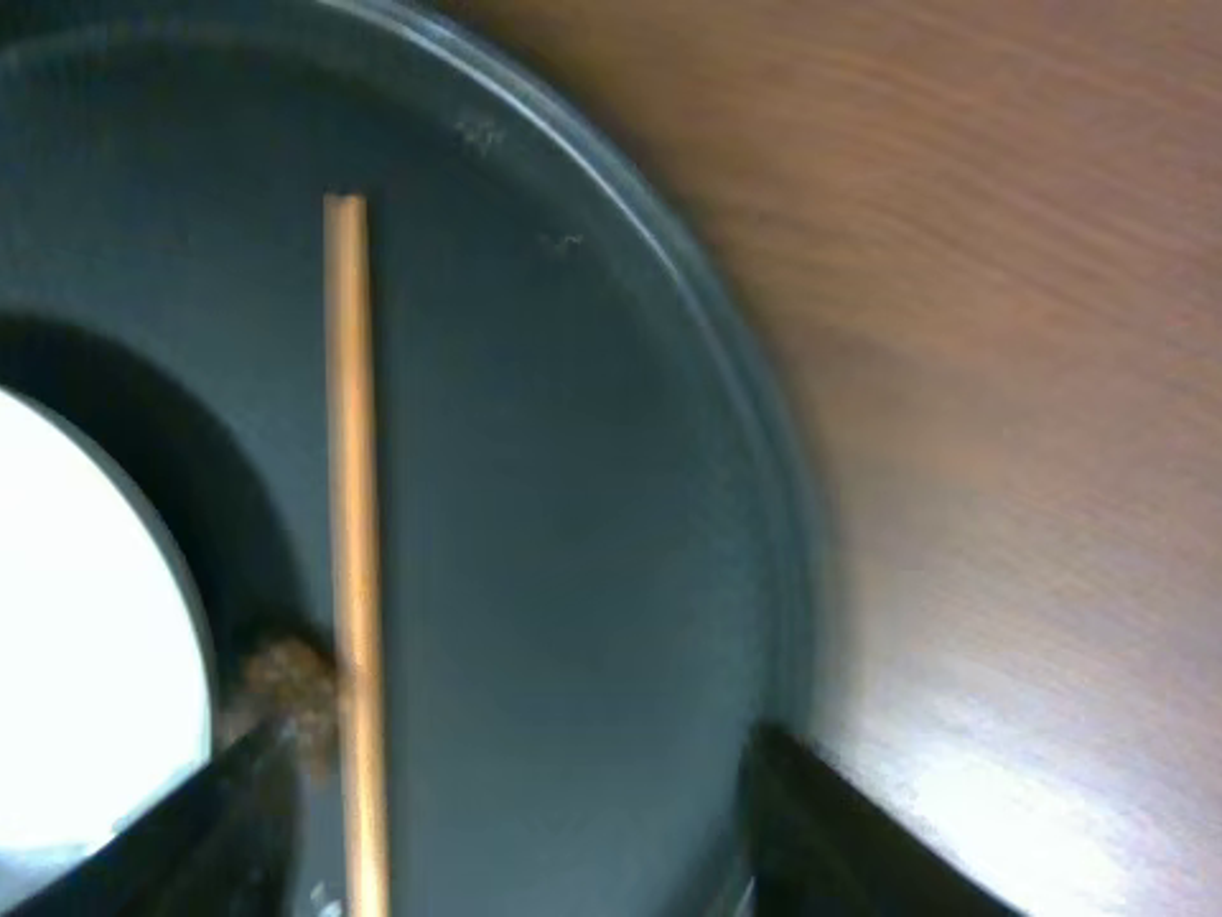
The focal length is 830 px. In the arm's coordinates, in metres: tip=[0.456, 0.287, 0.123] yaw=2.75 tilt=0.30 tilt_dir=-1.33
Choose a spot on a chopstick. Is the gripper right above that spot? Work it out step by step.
Chopstick: pixel (352, 462)
Going straight down, the gripper lands at: (596, 502)
Offset right in the image ~ -0.066 m
Offset up in the image ~ 0.008 m
Image right, in the arm's axes = (cos(yaw), sin(yaw)) = (cos(2.75), sin(2.75)) = (-0.924, 0.382)
Image up, in the arm's axes = (-sin(yaw), cos(yaw)) = (-0.382, -0.924)
Move = offset right * image right + offset up * image up = -0.066 * (-0.924, 0.382) + 0.008 * (-0.382, -0.924) = (0.058, -0.033) m
New position = tip + move = (0.456, 0.287) + (0.058, -0.033) = (0.514, 0.254) m
Distance to move = sqrt(0.058**2 + (-0.033)**2) = 0.067 m
Lined up (within 0.02 m)? 0.067 >= 0.02, so no
